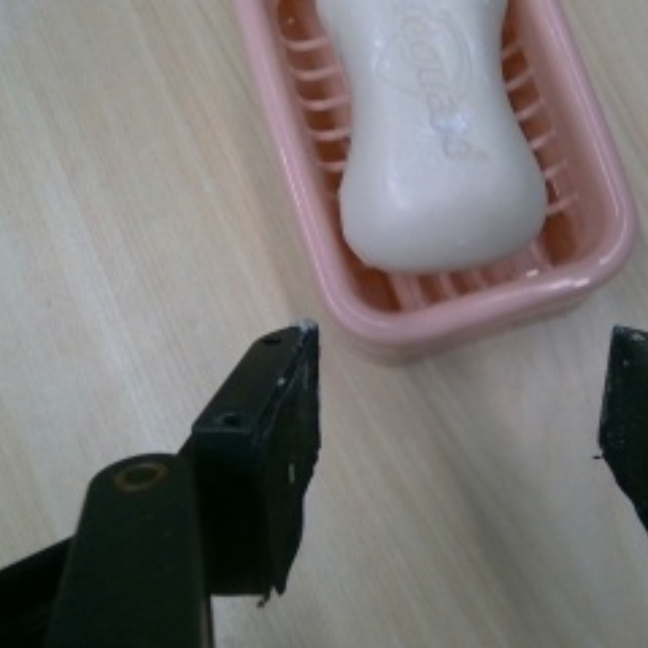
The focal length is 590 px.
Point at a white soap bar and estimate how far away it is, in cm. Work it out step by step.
Pixel: (441, 182)
Edges: (351, 139), (515, 120)
Apparent size = √((515 - 351)² + (139 - 120)²) = 165 px
Physical size ≈ 3.9 cm
Distance from the camera = focal length × physical size / apparent size = 590 × 3.9 / 165 = 13.9 cm
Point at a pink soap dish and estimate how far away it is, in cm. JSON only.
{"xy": [406, 317], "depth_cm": 14.5}
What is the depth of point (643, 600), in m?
0.17
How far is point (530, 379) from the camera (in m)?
0.18
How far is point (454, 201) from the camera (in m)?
0.13
